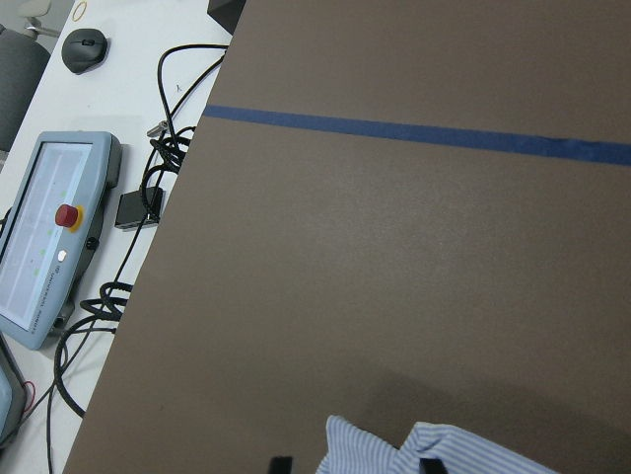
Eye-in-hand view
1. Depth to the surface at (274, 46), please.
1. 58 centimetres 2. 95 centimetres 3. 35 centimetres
3
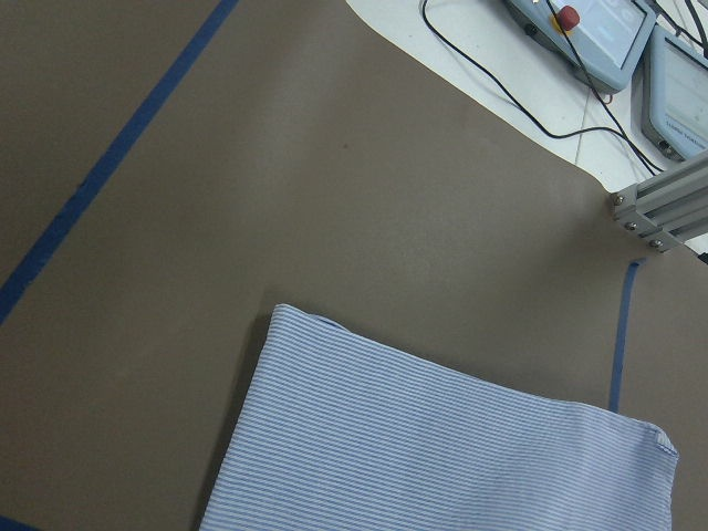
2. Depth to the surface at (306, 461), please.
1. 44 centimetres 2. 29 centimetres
2
